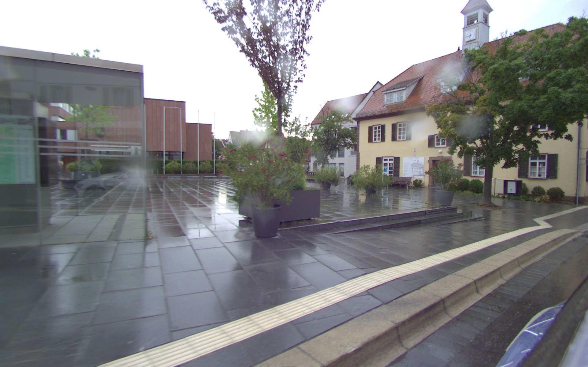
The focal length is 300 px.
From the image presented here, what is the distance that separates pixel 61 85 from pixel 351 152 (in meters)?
52.0

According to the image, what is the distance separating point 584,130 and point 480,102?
10658mm

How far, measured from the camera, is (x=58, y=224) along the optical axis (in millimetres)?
6354

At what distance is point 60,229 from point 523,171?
2438 cm

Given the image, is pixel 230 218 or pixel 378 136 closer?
pixel 230 218

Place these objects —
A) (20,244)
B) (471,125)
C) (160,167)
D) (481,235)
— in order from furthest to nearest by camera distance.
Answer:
1. (160,167)
2. (471,125)
3. (481,235)
4. (20,244)

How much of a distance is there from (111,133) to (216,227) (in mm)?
38475

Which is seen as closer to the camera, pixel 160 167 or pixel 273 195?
pixel 273 195

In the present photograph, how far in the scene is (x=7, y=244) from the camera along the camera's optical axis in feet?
15.7

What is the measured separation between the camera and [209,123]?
45.4m

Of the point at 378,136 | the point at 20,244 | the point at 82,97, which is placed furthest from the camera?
the point at 378,136

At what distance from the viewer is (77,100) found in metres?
6.23

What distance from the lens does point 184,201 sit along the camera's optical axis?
1067 centimetres

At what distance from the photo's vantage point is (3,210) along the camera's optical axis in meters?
5.48

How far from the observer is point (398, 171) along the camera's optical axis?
27.5 m

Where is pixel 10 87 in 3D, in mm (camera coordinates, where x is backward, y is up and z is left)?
(-5332, 1556, 4898)

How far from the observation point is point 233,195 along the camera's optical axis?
569 centimetres

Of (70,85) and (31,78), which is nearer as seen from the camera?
(31,78)

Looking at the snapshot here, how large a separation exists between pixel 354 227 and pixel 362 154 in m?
24.4

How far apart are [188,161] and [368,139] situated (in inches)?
923

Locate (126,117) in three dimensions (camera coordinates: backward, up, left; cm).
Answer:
(-3873, 767, 2091)

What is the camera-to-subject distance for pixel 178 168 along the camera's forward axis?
37093 millimetres

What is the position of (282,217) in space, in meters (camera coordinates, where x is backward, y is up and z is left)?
(-6.87, -0.82, 0.18)
